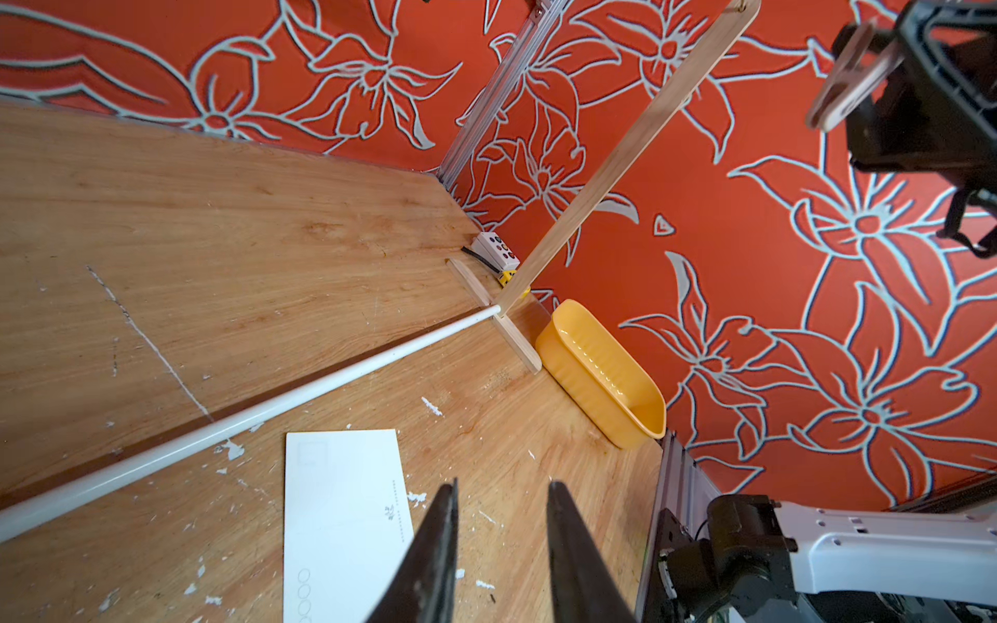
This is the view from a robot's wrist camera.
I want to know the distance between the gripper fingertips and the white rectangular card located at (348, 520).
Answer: I'd put it at 0.232 metres.
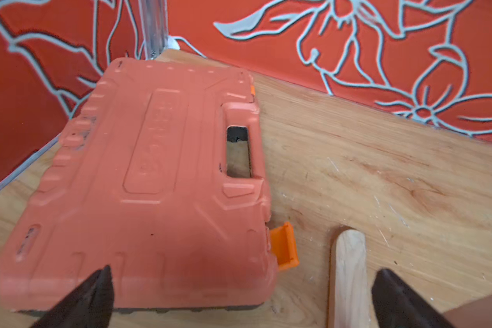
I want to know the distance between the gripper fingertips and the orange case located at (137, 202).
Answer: I'd put it at 0.139 metres.
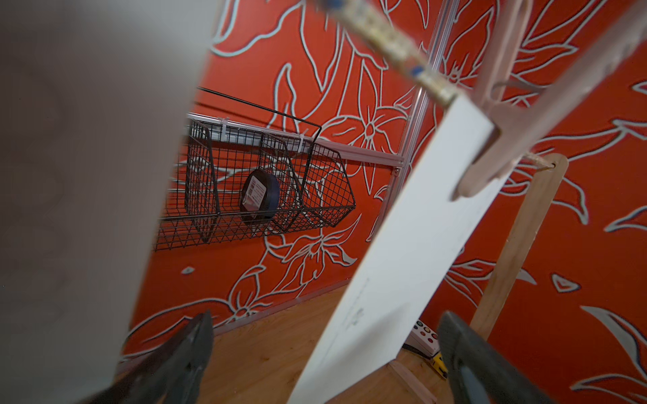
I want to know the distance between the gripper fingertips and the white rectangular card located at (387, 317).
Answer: I'd put it at 0.046 metres.
